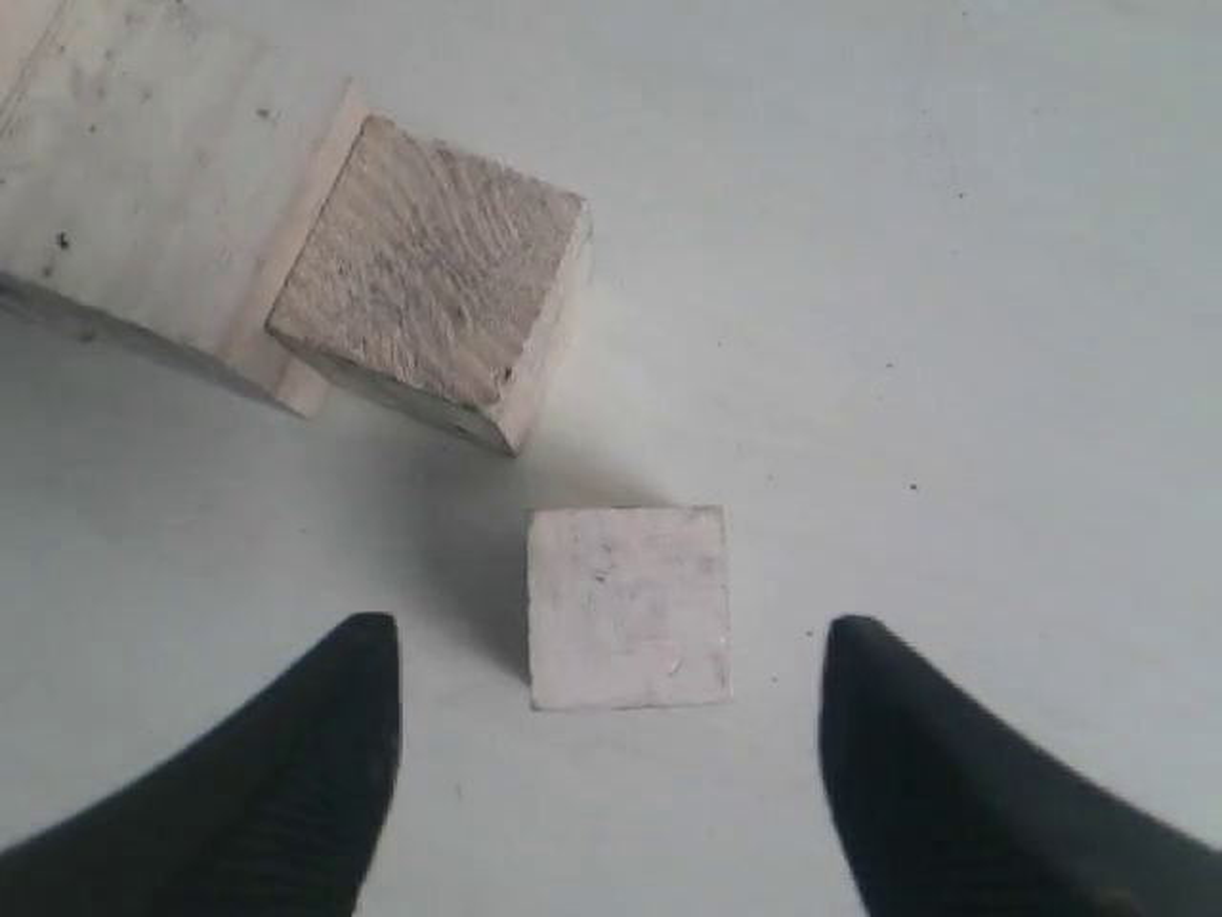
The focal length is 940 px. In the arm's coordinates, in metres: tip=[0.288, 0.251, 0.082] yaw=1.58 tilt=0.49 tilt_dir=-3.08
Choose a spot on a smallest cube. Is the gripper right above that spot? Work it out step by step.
Smallest cube: at (631, 600)
Where the gripper would land: (607, 631)
Gap right in the image: about 0.004 m
Gap up in the image: about 0.005 m
Image right, in the arm's axes = (cos(yaw), sin(yaw)) = (cos(1.58), sin(1.58)) = (-0.009, 1.000)
Image up, in the arm's axes = (-sin(yaw), cos(yaw)) = (-1.000, -0.009)
Move = gap right * image right + gap up * image up = 0.004 * (-0.009, 1.000) + 0.005 * (-1.000, -0.009) = (-0.005, 0.004) m
Goal = tip + move = (0.288, 0.251) + (-0.005, 0.004) = (0.283, 0.255) m
Length of the move = sqrt((-0.005)^2 + 0.004^2) = 0.006 m
Lined up (within 0.02 m)? 0.006 < 0.02, so yes
